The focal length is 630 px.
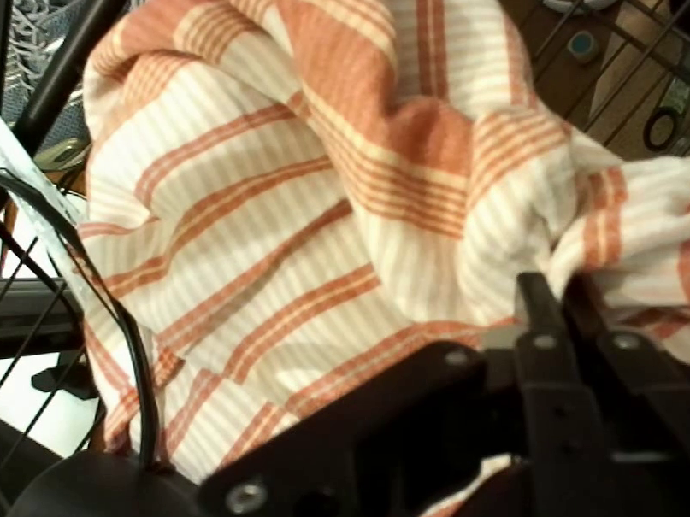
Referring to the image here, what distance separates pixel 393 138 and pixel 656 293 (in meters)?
0.084

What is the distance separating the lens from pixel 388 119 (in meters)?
0.185

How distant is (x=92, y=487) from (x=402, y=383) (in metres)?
0.193

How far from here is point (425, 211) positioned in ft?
0.598

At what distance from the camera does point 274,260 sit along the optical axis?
0.230 metres

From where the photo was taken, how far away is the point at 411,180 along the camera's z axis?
18.3 centimetres

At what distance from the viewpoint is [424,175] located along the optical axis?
183 millimetres

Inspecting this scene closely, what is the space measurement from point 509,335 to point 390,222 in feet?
0.157

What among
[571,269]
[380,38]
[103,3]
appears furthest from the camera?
[103,3]

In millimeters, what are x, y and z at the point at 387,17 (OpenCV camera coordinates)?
(13, -74, 192)

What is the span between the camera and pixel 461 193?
17.8 cm

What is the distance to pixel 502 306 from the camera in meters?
0.169

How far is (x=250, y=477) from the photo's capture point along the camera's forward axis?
9.2 centimetres

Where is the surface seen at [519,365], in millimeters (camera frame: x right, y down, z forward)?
(33, 20, 117)

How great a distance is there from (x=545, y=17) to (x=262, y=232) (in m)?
0.377

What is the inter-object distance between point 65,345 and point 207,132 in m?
0.289

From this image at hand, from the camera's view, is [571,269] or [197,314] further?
[197,314]

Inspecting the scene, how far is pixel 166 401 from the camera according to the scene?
10.99 inches

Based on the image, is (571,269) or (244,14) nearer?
(571,269)

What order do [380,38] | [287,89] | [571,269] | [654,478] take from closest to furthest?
[654,478]
[571,269]
[380,38]
[287,89]

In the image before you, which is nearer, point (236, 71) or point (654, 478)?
point (654, 478)

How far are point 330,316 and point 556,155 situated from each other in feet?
0.349

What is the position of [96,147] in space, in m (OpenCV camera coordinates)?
(-0.102, -0.047, 0.278)
